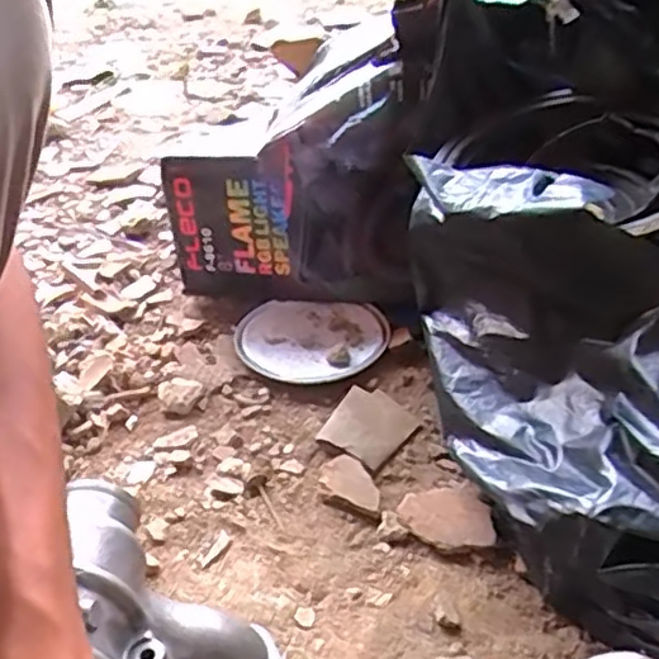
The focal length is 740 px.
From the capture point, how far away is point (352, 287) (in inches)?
28.28

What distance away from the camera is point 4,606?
285 mm

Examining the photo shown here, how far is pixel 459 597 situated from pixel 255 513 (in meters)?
0.15

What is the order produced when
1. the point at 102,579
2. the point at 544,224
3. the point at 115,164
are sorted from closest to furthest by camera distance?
the point at 102,579 → the point at 544,224 → the point at 115,164

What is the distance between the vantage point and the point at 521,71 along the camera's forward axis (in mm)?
632

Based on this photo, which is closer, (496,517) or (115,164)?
(496,517)

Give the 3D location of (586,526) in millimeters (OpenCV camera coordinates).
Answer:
(143, 110, 419)

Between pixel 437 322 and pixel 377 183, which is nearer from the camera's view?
pixel 437 322

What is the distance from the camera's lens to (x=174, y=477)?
56.9cm

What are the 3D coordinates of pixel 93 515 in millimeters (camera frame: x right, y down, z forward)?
(-131, 103, 409)

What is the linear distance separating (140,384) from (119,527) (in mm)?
256

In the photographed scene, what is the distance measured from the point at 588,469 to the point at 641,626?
0.289 feet

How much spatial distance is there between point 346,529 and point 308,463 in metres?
0.07

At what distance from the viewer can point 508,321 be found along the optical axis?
21.18 inches

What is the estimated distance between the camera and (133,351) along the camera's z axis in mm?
699

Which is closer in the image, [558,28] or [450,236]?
[450,236]

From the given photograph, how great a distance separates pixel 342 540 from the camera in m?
0.53

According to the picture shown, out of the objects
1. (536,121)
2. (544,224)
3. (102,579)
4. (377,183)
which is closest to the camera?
(102,579)

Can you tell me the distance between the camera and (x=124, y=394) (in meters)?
0.65

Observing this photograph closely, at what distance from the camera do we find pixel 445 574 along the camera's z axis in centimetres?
50.1

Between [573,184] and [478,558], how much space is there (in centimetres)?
25.9

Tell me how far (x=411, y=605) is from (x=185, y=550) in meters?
0.16

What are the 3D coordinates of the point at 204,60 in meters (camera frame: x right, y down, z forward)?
(-0.233, -0.503, 1.392)
